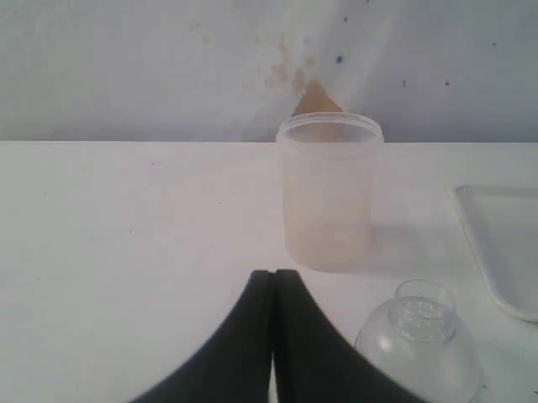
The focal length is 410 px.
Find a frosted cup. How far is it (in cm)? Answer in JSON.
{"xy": [328, 147], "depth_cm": 34.8}
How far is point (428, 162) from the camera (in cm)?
63.0
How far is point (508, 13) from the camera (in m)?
0.646
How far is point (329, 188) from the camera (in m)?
0.362
